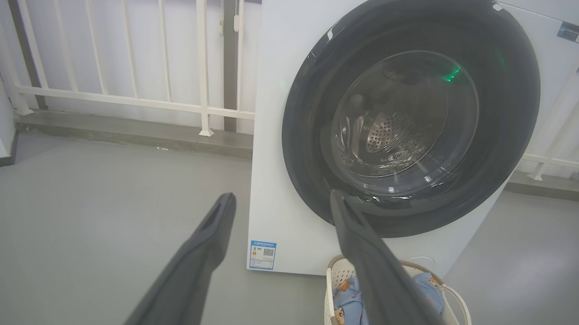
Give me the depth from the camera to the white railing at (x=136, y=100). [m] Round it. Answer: About 1.26 m
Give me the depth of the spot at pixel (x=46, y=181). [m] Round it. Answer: About 0.90 m
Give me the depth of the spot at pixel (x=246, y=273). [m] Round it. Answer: About 0.66 m
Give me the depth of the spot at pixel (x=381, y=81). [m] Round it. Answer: About 0.43 m
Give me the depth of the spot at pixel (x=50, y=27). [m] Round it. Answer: About 1.09 m
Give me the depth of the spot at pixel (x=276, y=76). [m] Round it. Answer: About 0.40 m
